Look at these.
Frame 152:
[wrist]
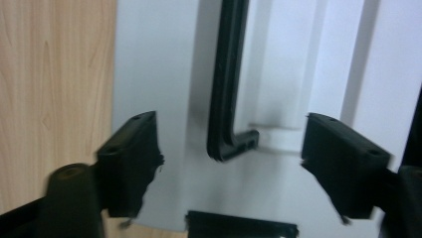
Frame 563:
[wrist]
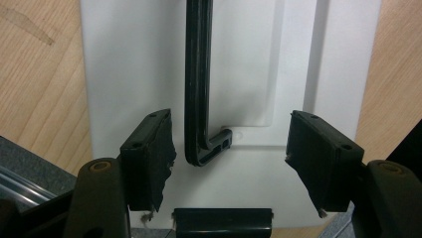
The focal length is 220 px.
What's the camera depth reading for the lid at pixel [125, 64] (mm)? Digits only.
136

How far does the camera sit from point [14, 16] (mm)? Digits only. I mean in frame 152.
267

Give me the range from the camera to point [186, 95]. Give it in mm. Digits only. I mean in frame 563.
97

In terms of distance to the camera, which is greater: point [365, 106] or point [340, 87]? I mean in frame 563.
point [365, 106]

